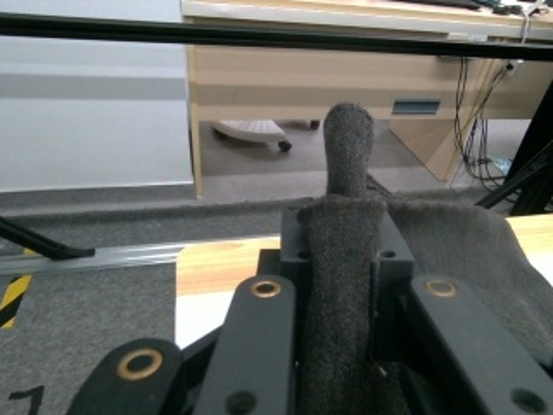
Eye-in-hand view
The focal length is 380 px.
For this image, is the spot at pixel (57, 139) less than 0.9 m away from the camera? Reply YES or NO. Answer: NO
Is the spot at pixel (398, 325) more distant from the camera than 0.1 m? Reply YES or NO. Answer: NO
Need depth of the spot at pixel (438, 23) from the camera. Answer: 1.30 m
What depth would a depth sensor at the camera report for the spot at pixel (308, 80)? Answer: 1.37 m
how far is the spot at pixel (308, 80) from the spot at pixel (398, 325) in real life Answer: 1.38 m
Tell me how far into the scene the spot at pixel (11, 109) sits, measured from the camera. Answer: 1.18 m
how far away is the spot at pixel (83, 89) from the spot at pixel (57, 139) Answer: 0.20 m
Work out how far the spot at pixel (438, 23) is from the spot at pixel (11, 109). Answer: 1.44 m
